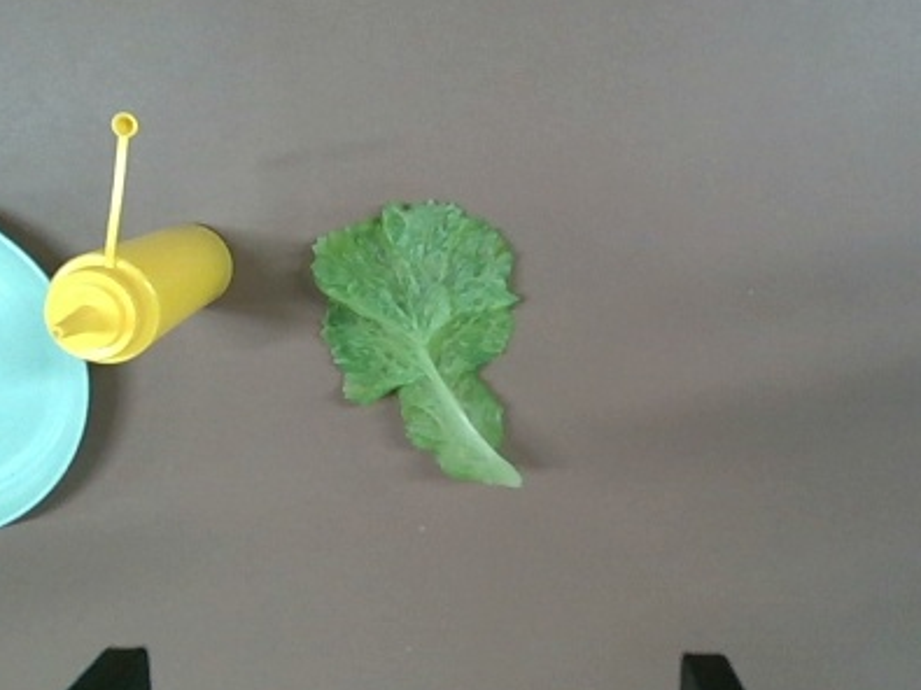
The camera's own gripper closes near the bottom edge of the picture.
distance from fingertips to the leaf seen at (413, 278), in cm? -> 35.7 cm
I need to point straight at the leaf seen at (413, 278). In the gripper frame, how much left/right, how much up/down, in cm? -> left: 2.5 cm / up: 5.8 cm
